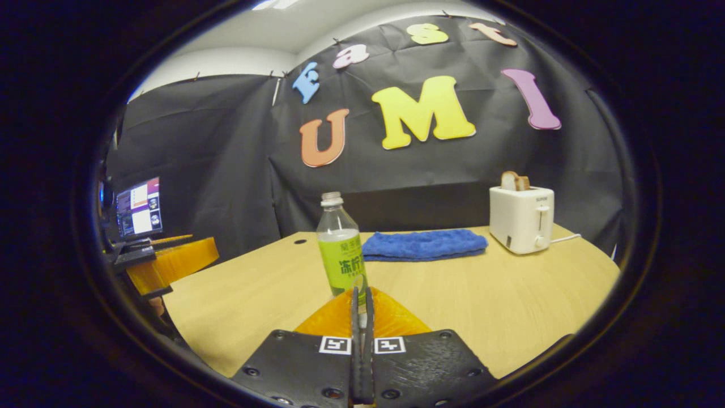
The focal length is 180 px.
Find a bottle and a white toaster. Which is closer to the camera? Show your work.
Bottle: at (338, 231), depth ≈ 23.0 cm
White toaster: at (514, 233), depth ≈ 30.3 cm
Depths: 23.0 < 30.3
Answer: bottle
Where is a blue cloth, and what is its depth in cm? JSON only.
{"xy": [434, 245], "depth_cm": 44.4}
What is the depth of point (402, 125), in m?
0.614
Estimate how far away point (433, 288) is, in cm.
29.2
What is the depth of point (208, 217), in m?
0.760
